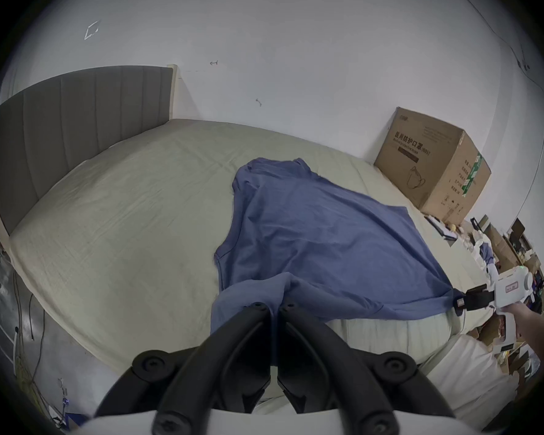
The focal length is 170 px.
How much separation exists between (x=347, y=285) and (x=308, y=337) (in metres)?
0.231

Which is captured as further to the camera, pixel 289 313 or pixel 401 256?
pixel 401 256

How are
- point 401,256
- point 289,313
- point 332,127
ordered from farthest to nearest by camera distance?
1. point 332,127
2. point 401,256
3. point 289,313

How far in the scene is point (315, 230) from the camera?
0.340m

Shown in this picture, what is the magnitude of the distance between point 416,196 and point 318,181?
2.111 ft

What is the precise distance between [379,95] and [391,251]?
1.102 metres

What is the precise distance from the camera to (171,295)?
187mm

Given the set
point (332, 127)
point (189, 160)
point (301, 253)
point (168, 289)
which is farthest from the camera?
point (332, 127)

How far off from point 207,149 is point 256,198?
0.334 metres

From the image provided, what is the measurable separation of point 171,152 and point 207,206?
32.4cm

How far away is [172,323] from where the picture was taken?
0.160m

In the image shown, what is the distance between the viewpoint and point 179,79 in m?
0.779

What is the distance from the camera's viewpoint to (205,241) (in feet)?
0.876

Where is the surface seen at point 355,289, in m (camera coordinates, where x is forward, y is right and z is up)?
(0.254, 0.140, -0.120)

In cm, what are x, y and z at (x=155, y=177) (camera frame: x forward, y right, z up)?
(37.0, -29.4, 10.3)

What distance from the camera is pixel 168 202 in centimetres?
31.3

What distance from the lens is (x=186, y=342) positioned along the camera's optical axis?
0.486 feet

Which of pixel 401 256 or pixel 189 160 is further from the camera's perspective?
pixel 189 160

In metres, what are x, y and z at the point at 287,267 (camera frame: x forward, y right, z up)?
(0.258, 0.023, -0.077)

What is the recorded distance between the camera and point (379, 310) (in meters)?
0.220

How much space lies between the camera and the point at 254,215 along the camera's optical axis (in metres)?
0.332

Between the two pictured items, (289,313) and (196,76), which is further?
(196,76)

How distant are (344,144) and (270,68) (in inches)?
27.52
